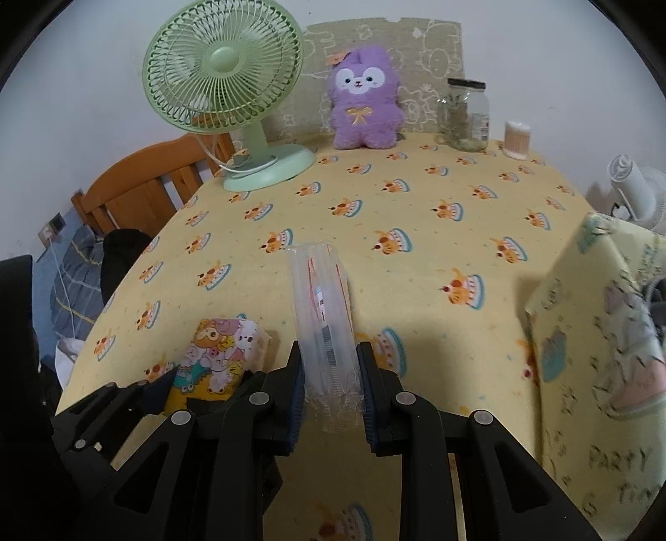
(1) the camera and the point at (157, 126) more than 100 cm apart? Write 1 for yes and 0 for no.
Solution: 0
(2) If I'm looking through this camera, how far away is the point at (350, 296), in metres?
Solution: ~0.196 m
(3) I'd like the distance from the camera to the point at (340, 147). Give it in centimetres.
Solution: ~43.0 cm
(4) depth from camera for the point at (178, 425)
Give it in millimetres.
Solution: ~59 mm
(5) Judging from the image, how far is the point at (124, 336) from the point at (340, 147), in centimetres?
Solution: ~45.3 cm
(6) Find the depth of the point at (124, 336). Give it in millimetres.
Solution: ~205 mm
